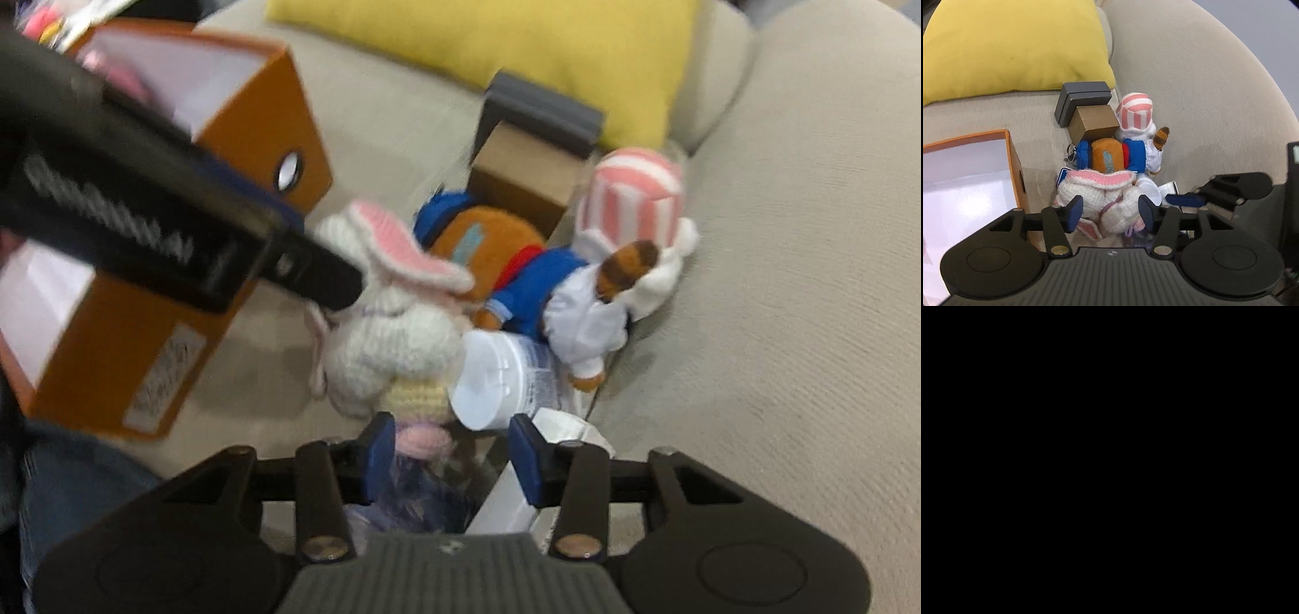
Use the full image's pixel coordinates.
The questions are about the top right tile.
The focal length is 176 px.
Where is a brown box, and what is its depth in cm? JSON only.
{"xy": [1094, 122], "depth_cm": 23.6}
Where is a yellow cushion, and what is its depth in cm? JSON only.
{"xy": [1011, 47], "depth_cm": 18.3}
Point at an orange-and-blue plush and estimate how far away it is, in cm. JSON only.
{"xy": [1109, 156], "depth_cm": 22.8}
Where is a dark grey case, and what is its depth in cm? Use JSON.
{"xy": [1082, 98], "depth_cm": 23.0}
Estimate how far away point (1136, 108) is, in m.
0.239
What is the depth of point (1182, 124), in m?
0.314
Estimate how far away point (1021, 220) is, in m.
0.078
